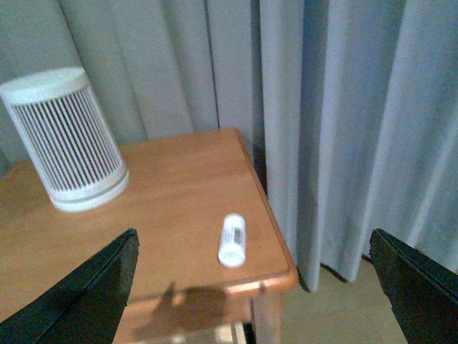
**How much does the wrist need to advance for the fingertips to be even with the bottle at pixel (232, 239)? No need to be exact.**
The bottle at pixel (232, 239) is 17 cm ahead.

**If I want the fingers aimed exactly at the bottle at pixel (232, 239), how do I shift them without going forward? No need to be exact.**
Slide 1 cm left and 16 cm down.

